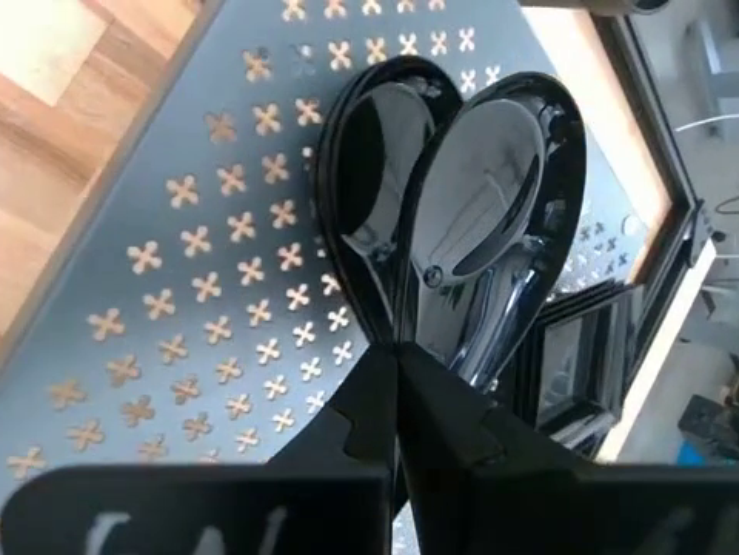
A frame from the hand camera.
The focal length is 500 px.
What's the depth to the glossy black teardrop plate at (448, 208)?
A) 12.6 centimetres
B) 6.6 centimetres
Answer: A
Give the depth of the surface at (285, 349) relative to the camera.
A) 13.2 centimetres
B) 26.0 centimetres
C) 100.4 centimetres
D) 51.1 centimetres
Answer: A
Which has the larger distance to the camera, the surface at (147, 154) or the surface at (521, 364)?
A) the surface at (147, 154)
B) the surface at (521, 364)
Answer: B
Which one is closer to the lens, the surface at (471, 181) or the surface at (578, 378), in this image?
A) the surface at (578, 378)
B) the surface at (471, 181)
Answer: B
